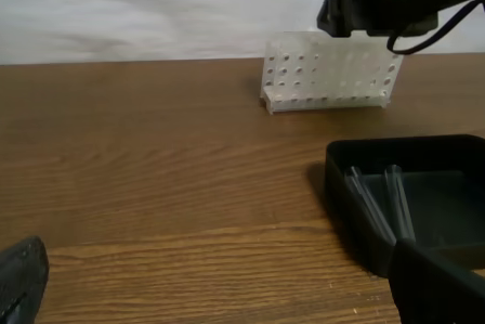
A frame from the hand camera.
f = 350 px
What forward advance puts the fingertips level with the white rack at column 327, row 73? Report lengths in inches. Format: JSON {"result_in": 15.0}
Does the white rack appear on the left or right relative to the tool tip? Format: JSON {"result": "right"}
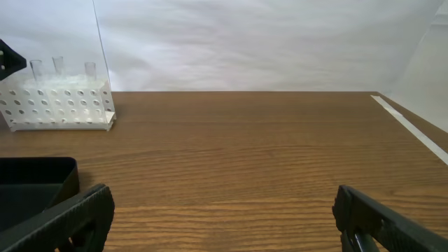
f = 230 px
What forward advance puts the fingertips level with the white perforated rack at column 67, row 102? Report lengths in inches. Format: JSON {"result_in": 11.1}
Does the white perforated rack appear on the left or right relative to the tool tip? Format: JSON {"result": "left"}
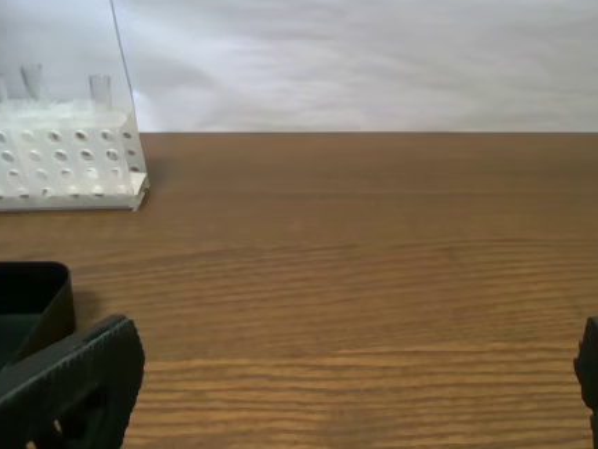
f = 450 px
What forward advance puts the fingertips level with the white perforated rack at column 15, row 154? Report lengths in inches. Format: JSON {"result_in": 10.9}
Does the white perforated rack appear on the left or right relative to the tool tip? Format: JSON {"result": "left"}
